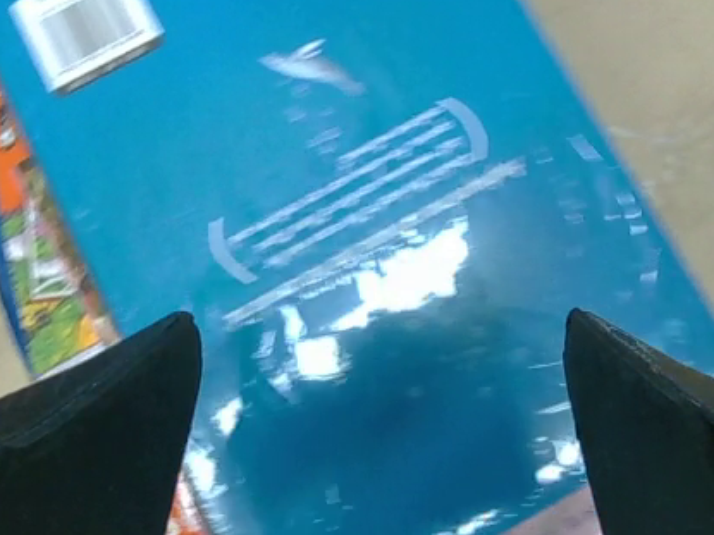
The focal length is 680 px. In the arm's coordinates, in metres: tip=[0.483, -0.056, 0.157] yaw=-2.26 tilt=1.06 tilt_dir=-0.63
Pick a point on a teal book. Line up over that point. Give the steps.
Teal book: at (339, 167)
Where the gripper would land: (395, 335)
Offset right in the picture ~ -0.015 m
Offset up in the picture ~ 0.047 m
Picture right, in the arm's axes = (cos(yaw), sin(yaw)) = (cos(-2.26), sin(-2.26)) = (-0.636, -0.772)
Picture up, in the arm's axes = (-sin(yaw), cos(yaw)) = (0.772, -0.636)
Move = offset right * picture right + offset up * picture up = -0.015 * (-0.636, -0.772) + 0.047 * (0.772, -0.636) = (0.046, -0.018) m
Goal = tip + move = (0.483, -0.056) + (0.046, -0.018) = (0.529, -0.074) m
Distance to move = sqrt(0.046**2 + (-0.018)**2) = 0.049 m
Already lined up (within 0.02 m)? 0.049 >= 0.02, so no
